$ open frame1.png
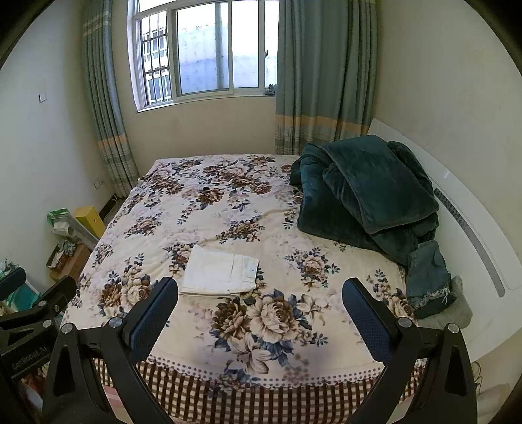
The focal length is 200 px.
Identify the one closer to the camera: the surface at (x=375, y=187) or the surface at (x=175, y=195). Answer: surface at (x=375, y=187)
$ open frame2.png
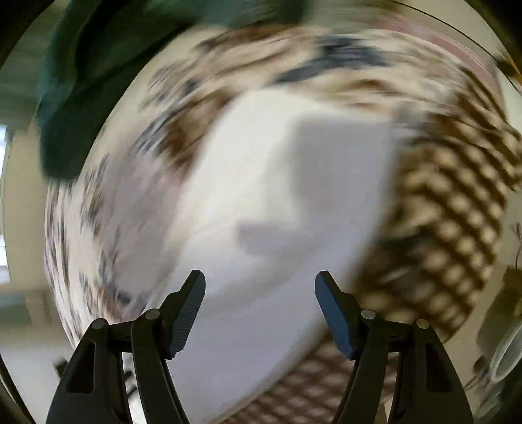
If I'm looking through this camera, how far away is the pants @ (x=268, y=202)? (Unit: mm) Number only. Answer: 130
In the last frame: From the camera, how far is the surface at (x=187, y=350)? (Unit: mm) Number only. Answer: 145
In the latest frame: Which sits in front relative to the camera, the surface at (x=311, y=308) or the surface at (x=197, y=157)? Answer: surface at (x=311, y=308)
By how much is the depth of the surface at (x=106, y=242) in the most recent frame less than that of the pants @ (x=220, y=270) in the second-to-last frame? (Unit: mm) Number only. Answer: 553
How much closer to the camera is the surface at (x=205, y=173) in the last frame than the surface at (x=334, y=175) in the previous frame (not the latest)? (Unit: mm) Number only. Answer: 789
